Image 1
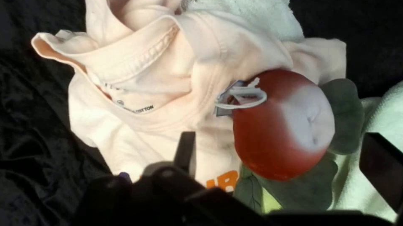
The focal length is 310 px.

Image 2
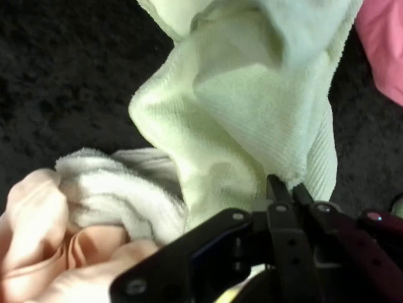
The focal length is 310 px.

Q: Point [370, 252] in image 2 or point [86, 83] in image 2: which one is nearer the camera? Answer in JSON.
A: {"result": "point [370, 252] in image 2"}
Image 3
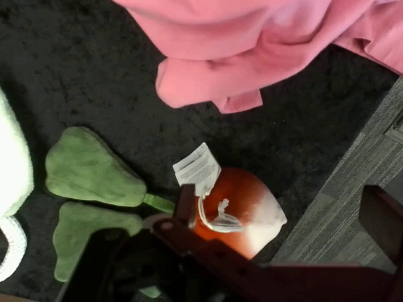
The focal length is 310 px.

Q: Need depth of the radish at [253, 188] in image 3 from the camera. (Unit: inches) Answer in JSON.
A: {"result_in": 8.7}
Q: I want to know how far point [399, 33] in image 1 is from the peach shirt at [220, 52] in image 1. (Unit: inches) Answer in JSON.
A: {"result_in": 7.9}
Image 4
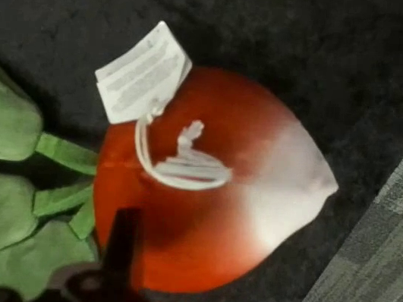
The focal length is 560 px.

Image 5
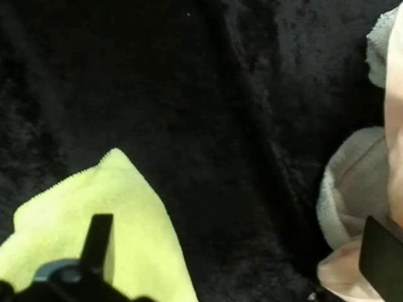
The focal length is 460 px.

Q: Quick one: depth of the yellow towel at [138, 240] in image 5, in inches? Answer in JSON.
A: {"result_in": 9.0}
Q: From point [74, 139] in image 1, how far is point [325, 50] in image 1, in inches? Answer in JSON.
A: {"result_in": 12.3}
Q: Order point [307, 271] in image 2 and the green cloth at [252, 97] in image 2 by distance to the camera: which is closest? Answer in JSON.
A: {"result": "point [307, 271] in image 2"}
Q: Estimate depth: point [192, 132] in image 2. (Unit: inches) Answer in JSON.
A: {"result_in": 6.9}
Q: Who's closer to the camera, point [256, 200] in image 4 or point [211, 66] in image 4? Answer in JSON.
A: {"result": "point [256, 200] in image 4"}
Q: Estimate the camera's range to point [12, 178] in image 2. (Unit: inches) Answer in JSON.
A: {"result_in": 12.2}
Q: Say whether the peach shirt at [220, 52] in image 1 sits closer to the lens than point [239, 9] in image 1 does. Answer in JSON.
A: {"result": true}
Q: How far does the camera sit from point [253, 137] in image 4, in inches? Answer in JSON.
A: {"result_in": 6.8}
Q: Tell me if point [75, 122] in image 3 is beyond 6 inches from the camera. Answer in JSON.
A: {"result": true}
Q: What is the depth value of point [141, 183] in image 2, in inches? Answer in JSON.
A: {"result_in": 10.1}
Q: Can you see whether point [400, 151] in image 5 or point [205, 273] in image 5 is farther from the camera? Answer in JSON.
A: {"result": "point [205, 273] in image 5"}
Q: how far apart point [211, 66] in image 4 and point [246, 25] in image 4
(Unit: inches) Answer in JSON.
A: {"result_in": 0.8}
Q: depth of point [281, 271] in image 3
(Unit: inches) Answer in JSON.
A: {"result_in": 3.6}
